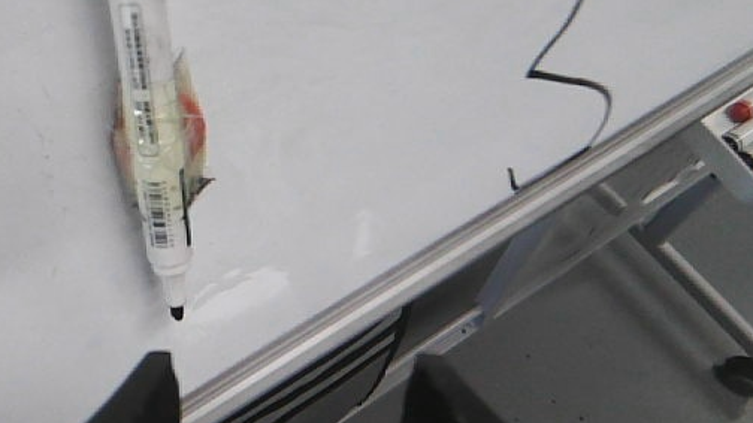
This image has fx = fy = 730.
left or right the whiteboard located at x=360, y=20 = right
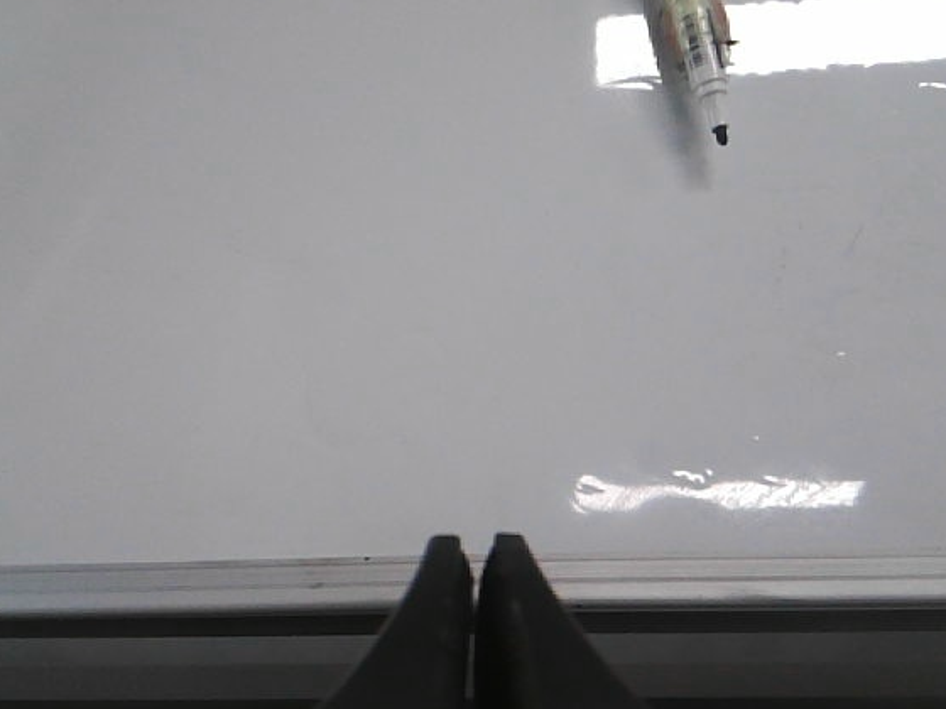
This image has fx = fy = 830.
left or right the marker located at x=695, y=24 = right
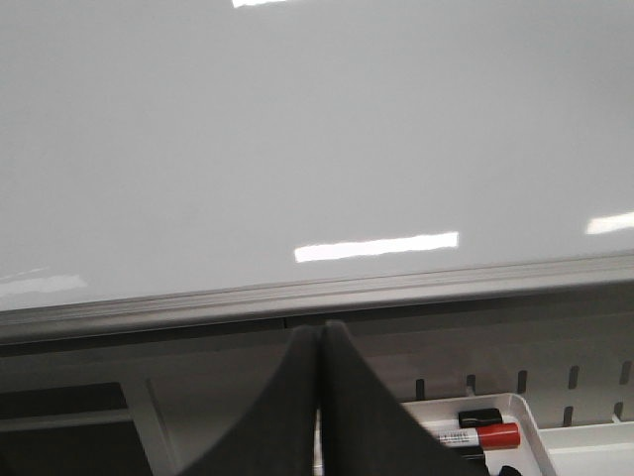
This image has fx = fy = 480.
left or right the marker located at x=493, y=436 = right
